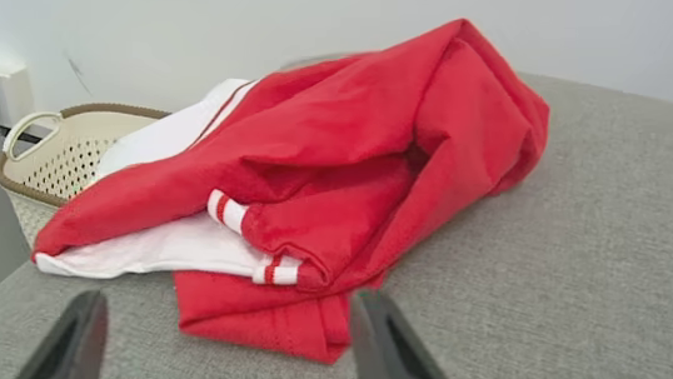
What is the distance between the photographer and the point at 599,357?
22.1cm

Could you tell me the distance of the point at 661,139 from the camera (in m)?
0.365

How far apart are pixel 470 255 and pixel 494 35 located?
41.7 cm

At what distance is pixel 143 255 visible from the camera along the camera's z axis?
0.241 meters

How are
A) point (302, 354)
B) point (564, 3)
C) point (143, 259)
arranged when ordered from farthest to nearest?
point (564, 3) > point (143, 259) > point (302, 354)

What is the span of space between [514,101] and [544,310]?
0.327 ft

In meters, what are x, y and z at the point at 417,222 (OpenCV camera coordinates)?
(0.029, 0.013, 0.235)

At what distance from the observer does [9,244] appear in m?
0.732

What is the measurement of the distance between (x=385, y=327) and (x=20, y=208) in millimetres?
703

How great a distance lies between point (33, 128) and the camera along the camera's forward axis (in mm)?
819

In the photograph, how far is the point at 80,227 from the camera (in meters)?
0.255

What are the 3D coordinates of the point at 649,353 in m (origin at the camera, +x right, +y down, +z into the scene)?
(0.108, 0.058, 0.224)

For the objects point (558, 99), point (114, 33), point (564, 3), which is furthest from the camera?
point (114, 33)

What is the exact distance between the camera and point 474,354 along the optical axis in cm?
21.7

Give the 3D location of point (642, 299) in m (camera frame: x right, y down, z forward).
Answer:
(0.114, 0.043, 0.247)

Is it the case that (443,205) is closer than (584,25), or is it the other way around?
(443,205)

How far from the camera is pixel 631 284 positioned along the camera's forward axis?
252 millimetres

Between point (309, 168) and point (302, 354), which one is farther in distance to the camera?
point (309, 168)

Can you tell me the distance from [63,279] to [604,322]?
217 millimetres

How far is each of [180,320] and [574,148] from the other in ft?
0.774

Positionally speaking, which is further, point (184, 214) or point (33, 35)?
point (33, 35)

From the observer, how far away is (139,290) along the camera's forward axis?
0.775ft

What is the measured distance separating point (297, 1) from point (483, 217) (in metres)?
0.448
